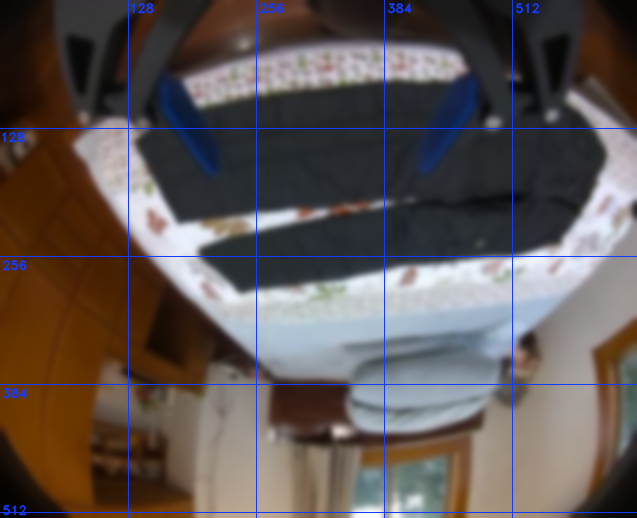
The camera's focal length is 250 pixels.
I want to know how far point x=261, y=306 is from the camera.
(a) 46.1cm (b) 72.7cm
b

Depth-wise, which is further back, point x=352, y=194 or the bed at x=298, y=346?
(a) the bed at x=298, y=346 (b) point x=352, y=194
a

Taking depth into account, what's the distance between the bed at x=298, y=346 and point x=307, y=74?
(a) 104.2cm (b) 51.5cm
a

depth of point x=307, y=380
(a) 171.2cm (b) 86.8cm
a

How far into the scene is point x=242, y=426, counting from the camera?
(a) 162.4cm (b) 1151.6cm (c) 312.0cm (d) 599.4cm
a

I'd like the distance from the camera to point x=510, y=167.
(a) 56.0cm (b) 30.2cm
b

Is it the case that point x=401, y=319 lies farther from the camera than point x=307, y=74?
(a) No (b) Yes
b

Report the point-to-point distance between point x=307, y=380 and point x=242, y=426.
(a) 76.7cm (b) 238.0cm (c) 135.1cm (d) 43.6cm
a

